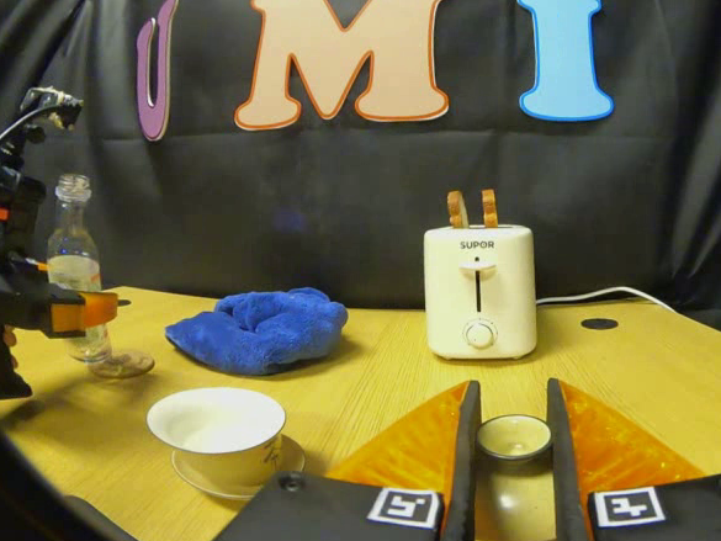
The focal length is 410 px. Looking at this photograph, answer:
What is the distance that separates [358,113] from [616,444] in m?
0.678

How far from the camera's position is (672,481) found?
2.37 inches

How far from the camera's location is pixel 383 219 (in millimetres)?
692

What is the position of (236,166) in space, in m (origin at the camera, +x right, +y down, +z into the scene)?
(-0.248, -0.202, 0.711)

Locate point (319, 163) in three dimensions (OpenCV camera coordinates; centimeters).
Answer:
(-8.0, -20.8, 68.7)

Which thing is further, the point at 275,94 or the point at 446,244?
the point at 275,94

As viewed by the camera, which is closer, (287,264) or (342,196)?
(342,196)

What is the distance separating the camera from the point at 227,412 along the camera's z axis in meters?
0.240

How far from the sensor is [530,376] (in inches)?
15.47

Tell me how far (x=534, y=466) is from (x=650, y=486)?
40mm

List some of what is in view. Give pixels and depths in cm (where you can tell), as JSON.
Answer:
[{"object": "teacup lid", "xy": [514, 438], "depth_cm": 11.2}, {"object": "round coaster", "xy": [126, 365]}, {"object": "cream toaster", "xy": [481, 291], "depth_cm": 43.6}, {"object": "open teacup", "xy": [217, 424], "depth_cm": 22.4}, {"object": "bottle", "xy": [74, 260]}, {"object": "blue cloth", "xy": [259, 328], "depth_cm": 48.4}]

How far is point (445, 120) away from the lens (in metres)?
0.622

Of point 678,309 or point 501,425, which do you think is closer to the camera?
point 501,425

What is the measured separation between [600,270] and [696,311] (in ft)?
0.728

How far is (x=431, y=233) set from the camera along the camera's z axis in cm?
47.1

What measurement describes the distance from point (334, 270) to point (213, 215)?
27.0 cm

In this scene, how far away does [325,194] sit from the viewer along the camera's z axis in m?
0.701

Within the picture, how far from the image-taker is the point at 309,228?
28.70 inches
